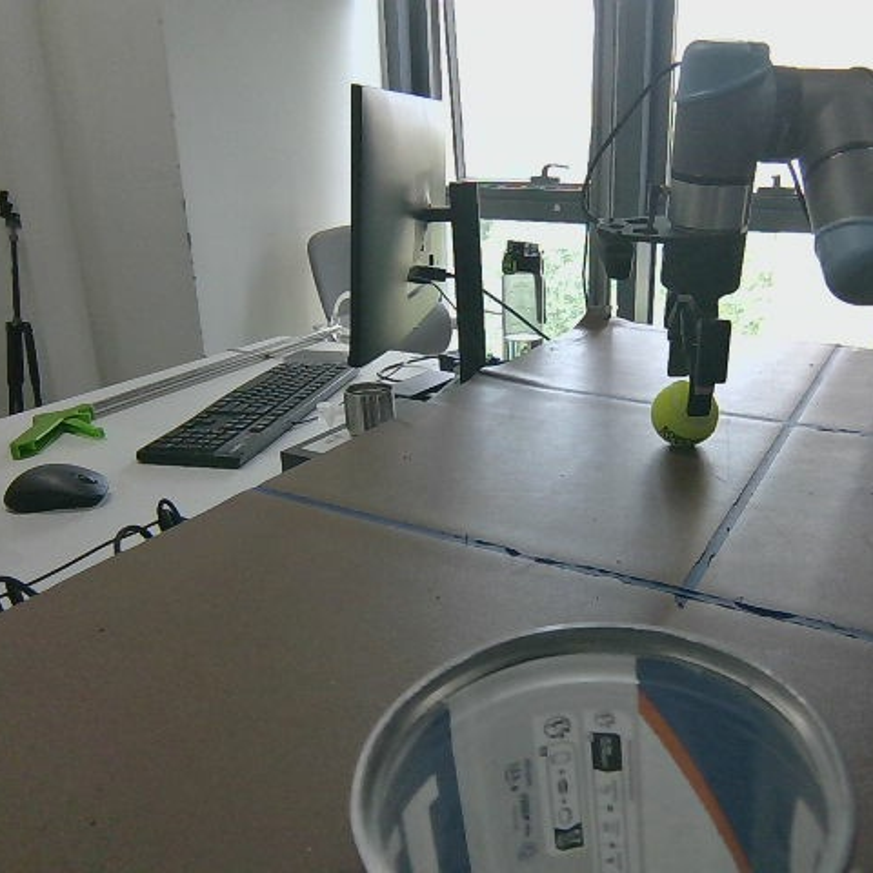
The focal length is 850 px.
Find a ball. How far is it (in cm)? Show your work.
Position in the image: (679, 428)
Endpoints: (655, 397), (712, 433)
Apparent span = √((712 - 655)² + (433 - 397)²) = 67 px
True span ≈ 6.7 cm
Depth = focal length · true span / apparent span = 850 · 6.7 / 67 = 85.0 cm
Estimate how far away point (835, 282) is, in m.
0.652
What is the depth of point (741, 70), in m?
0.667
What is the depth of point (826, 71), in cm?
68.9
